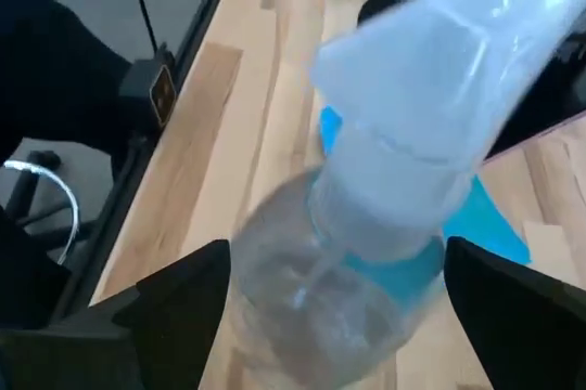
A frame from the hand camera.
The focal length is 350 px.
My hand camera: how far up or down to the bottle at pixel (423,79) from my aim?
Up by 0.053 meters
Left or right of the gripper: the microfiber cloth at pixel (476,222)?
Right
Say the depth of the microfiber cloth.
0.331 meters
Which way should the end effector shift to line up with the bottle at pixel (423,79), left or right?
Right
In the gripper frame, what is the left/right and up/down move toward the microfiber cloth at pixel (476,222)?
Right by 0.147 meters; down by 0.084 meters
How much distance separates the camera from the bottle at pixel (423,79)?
0.078 meters
